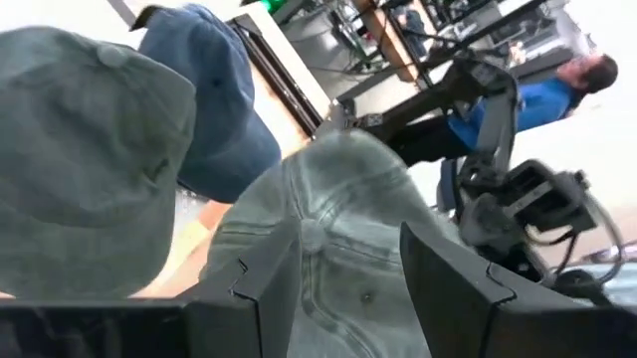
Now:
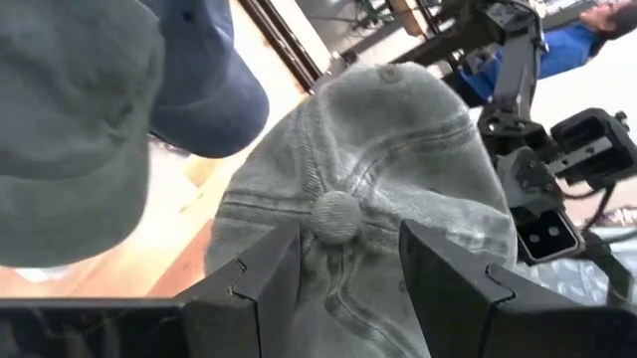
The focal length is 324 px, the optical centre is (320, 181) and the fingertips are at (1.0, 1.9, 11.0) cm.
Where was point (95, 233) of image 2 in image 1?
[125, 275]
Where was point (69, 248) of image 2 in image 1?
[102, 289]
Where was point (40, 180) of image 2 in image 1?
[89, 228]
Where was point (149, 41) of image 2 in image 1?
[188, 108]
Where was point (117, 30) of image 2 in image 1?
[164, 99]
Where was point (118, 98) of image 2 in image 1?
[158, 156]
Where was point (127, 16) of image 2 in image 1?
[174, 89]
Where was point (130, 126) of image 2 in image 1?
[165, 179]
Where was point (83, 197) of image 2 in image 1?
[122, 242]
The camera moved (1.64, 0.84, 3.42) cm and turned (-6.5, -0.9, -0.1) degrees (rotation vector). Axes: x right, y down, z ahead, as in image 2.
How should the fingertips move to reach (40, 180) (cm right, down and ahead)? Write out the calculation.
In image 1: (89, 228)
Lens distortion: small
Without the rotation = (89, 228) rotated by (6.5, 0.9, 0.1) degrees = (99, 190)
Disparity in x = 99 − 40 = 59 px
Pixels from centre = 99 − 320 = -221 px
Depth = (focal length × move right − pixels from centre × move ahead) ÷ disparity = (324 × 1.64 − (-221) × 3.42) ÷ 59 = (531.36 − (-755.82)) ÷ 59 = 1287.18 ÷ 59 = 21.8 cm
Right of the camera ≈ -19.2 cm
Down from the camera ≈ -0.1 cm
Offset = (right, down, depth) − fingertips = (-19.2, -0.1, 21.8) − (1.0, 1.9, 11.0) = (-20.2, -2.0, 10.8) cm
Would closing now pinch that exact spot? no
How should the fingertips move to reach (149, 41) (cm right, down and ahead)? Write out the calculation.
In image 1: (188, 108)
Lens distortion: small
Without the rotation = (188, 108) rotated by (6.5, 0.9, 0.1) degrees = (190, 69)
Disparity in x = 190 − 149 = 41 px
Pixels from centre = 190 − 320 = -130 px
Depth = (focal length × move right − pixels from centre × move ahead) ÷ disparity = (324 × 1.64 − (-130) × 3.42) ÷ 41 = (531.36 − (-444.6)) ÷ 41 = 975.96 ÷ 41 = 23.8 cm
Right of the camera ≈ -12.7 cm
Down from the camera ≈ -10.5 cm
Offset = (right, down, depth) − fingertips = (-12.7, -10.5, 23.8) − (1.0, 1.9, 11.0) = (-13.7, -12.4, 12.8) cm
Would closing now pinch that exact spot? no
